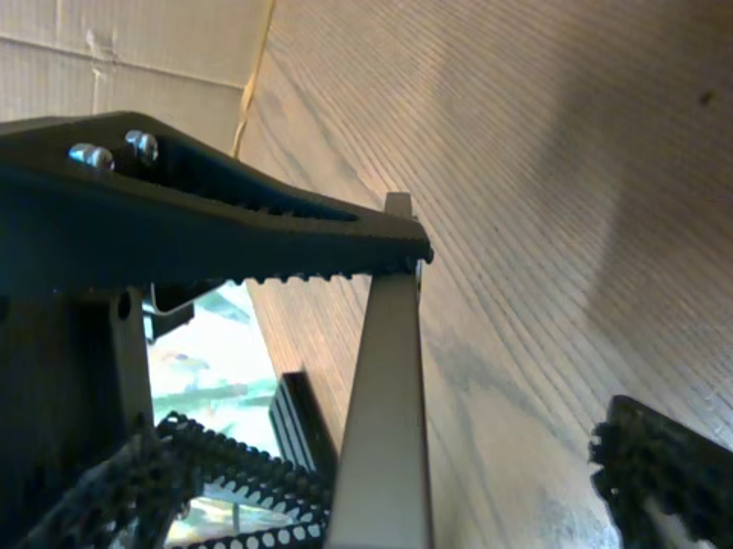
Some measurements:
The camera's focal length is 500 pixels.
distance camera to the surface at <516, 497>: 24 centimeters
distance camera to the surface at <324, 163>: 44 centimeters
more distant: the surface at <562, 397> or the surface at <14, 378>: the surface at <562, 397>
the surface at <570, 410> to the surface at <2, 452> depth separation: 13 centimeters
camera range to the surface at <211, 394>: 102 centimeters
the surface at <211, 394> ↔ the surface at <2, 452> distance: 99 centimeters
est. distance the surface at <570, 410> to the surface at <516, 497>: 6 centimeters
